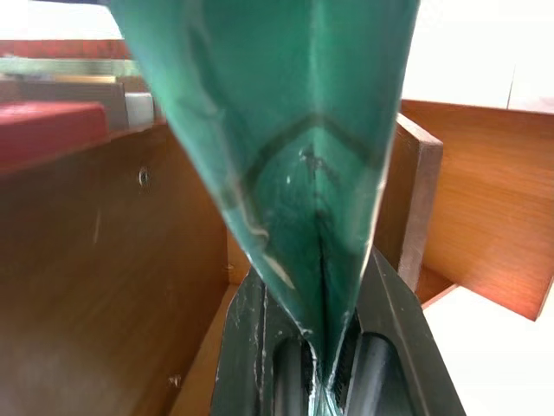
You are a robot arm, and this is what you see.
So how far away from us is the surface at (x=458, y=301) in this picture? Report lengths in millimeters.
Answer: 357 millimetres
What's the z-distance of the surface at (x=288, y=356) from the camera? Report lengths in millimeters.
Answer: 61 millimetres
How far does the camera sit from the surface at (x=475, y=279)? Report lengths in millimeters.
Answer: 355 millimetres
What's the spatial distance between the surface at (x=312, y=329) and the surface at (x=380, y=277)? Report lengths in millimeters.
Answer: 19 millimetres
